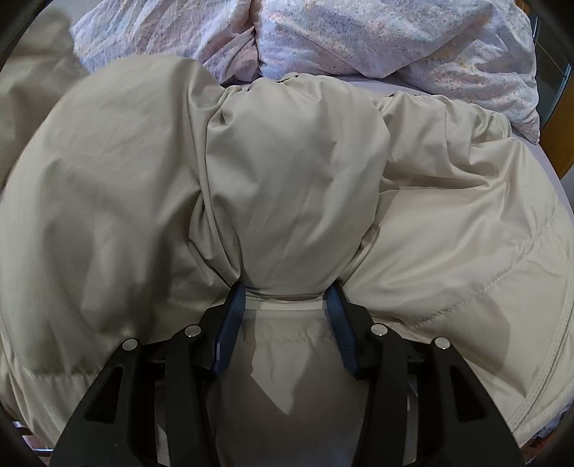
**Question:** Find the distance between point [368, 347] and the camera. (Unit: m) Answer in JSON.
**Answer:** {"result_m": 0.067}

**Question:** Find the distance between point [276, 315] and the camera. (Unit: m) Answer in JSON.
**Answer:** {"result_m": 0.107}

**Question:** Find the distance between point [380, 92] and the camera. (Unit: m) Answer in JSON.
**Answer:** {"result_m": 0.227}

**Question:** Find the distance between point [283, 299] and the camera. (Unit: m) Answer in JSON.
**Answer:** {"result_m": 0.112}

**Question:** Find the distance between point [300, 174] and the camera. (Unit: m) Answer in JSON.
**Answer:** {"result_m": 0.086}

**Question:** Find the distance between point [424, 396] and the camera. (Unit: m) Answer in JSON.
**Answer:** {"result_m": 0.049}

